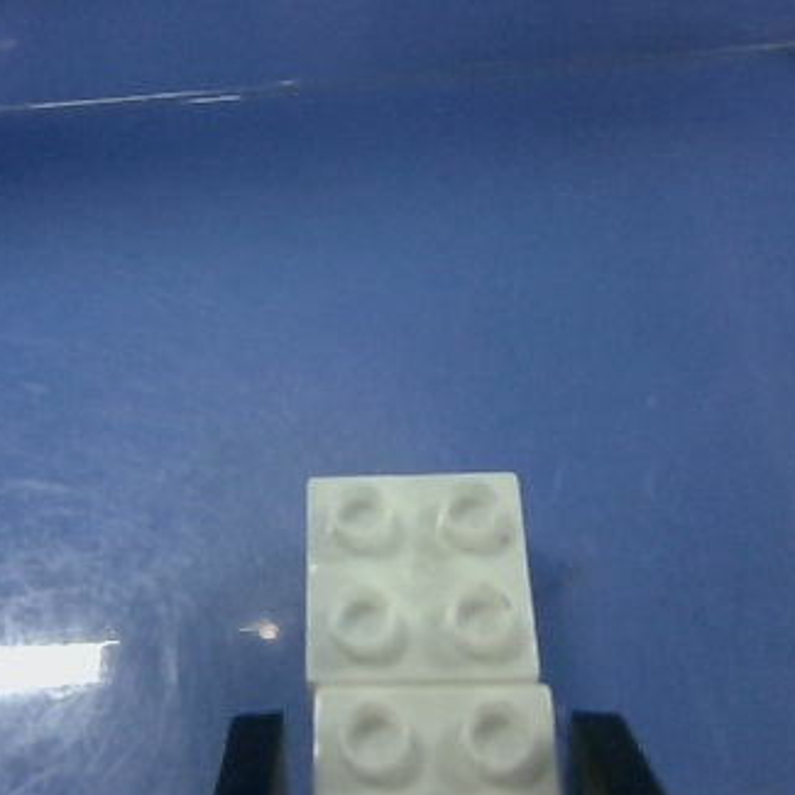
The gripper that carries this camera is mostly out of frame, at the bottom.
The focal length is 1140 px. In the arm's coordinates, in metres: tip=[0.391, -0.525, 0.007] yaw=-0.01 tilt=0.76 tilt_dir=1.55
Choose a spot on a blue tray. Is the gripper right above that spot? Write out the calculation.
Blue tray: pixel (688, 201)
Going straight down, the gripper lands at: (426, 781)
Error right in the picture ≈ 0.060 m
Error up in the picture ≈ 0.115 m
Picture right, in the arm's axes = (cos(yaw), sin(yaw)) = (cos(-0.01), sin(-0.01)) = (1.000, -0.010)
Picture up, in the arm's axes = (-sin(yaw), cos(yaw)) = (0.010, 1.000)
Move = error right × picture right + error up × picture up = 0.060 × (1.000, -0.010) + 0.115 × (0.010, 1.000) = (0.061, 0.114) m
Goal = tip + move = (0.391, -0.525) + (0.061, 0.114) = (0.452, -0.411) m
Distance to move = √(0.061² + 0.114²) = 0.129 m
Lined up (within 0.02 m)? 0.129 ≥ 0.02, so no
